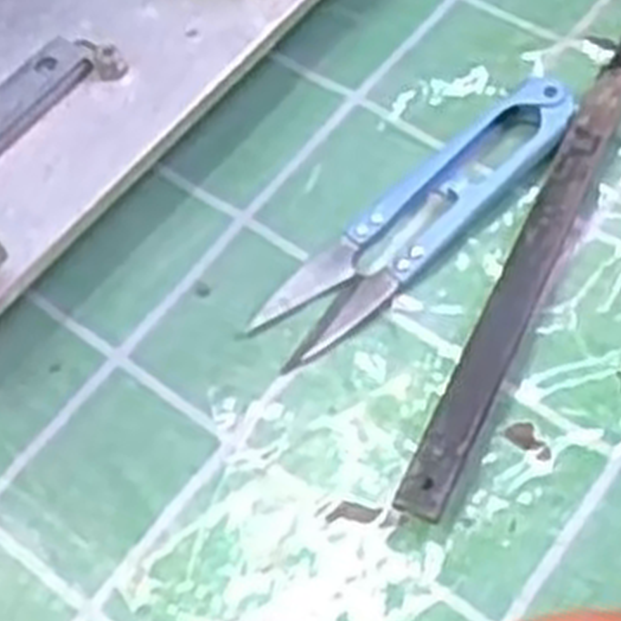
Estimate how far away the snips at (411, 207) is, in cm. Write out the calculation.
Edge pixels: (247, 335), (552, 79)
True span ≈ 10.2 cm
Span in the image = √((552 − 247)² + (335 − 79)²) = 398 px
Focal length ≈ 1280 px
Depth = focal length × true span ÷ span in the image = 1280 × 10.2 ÷ 398 = 32.8 cm
